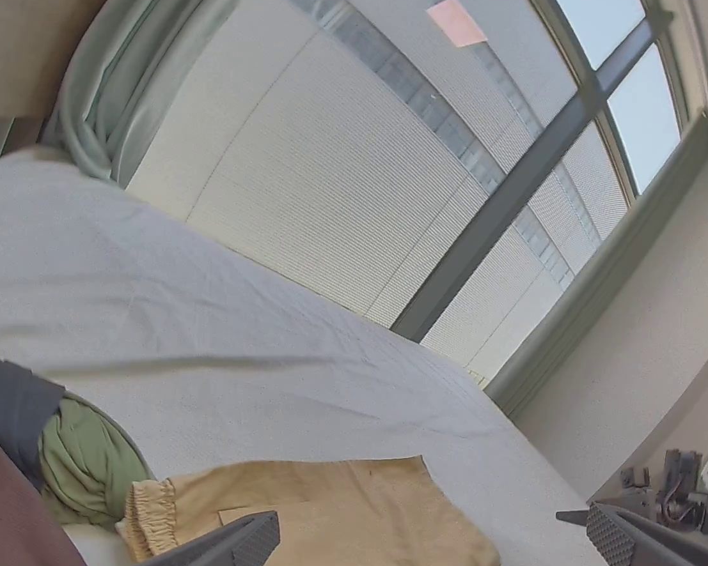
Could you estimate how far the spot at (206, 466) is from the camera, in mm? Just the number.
330
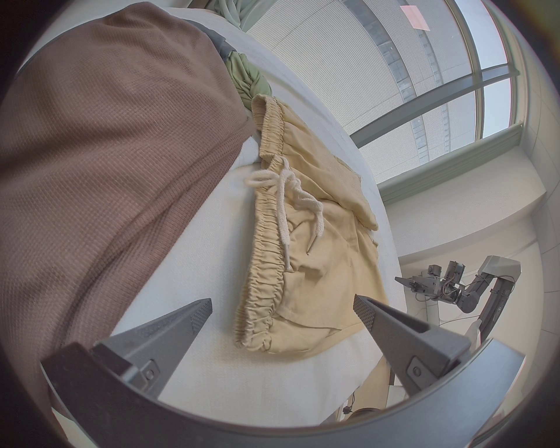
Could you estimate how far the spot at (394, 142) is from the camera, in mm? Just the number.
1191
